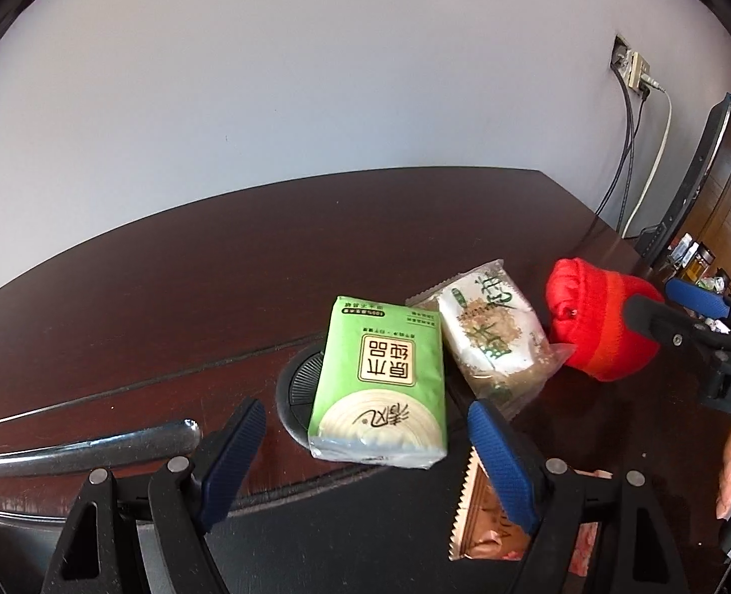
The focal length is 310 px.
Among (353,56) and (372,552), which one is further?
(353,56)

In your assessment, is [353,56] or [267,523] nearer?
[267,523]

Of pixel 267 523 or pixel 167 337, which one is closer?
pixel 267 523

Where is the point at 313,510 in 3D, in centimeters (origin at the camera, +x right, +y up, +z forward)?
(-2.1, -8.6, 10.0)

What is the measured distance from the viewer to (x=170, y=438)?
0.112m

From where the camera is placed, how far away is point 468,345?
0.134m

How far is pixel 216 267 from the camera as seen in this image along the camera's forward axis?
0.633ft

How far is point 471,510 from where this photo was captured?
0.095 meters

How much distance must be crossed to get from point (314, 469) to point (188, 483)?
0.210 ft

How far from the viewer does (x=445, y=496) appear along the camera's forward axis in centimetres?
10.7

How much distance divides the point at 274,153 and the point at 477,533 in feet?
1.024

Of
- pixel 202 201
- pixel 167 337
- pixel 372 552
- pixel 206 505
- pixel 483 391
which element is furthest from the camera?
pixel 202 201

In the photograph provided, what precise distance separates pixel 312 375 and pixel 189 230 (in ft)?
0.568

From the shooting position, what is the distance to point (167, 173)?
0.721ft

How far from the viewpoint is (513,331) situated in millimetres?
136

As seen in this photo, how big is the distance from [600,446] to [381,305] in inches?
5.90

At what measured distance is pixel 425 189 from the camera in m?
0.291

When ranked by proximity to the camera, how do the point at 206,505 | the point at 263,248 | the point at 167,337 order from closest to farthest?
1. the point at 206,505
2. the point at 167,337
3. the point at 263,248

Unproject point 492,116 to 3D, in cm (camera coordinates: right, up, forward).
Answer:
(15.6, 22.7, 30.8)

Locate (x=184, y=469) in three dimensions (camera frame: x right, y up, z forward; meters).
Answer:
(-0.049, -0.046, 0.063)

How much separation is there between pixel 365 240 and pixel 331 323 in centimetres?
10.5

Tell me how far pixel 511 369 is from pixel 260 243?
183 millimetres

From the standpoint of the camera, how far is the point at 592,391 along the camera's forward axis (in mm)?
144
